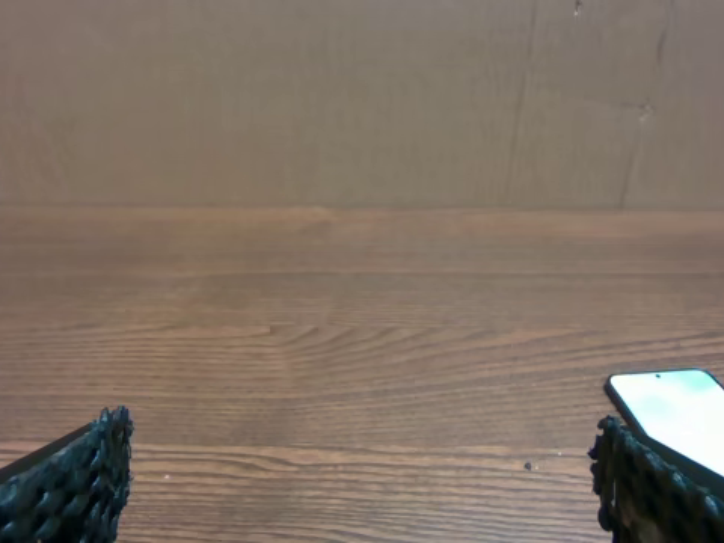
> Tell me if the spot at (329,411) is beyond 6 inches from the camera. (Y/N)
Y.
> Along the camera's optical axis, how much farther is the spot at (337,141) than the spot at (128,332)?
7 inches.
> 9 inches: is the spot at (564,237) farther than that from the camera? (Y/N)
Y.
